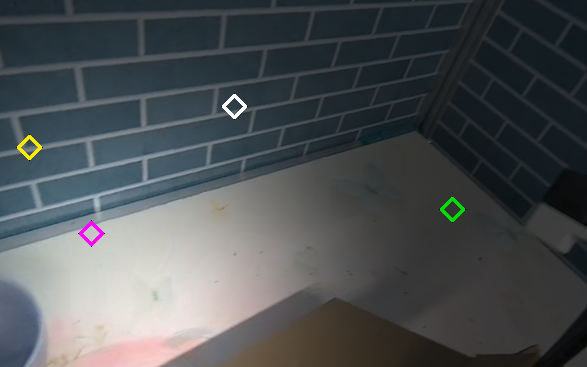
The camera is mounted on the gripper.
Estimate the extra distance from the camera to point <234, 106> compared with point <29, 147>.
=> 13.1 cm
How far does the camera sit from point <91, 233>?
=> 48.9 cm
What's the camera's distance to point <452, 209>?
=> 69.0 cm
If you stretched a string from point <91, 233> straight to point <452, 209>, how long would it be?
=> 54.4 cm
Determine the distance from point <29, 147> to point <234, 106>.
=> 24.3 cm
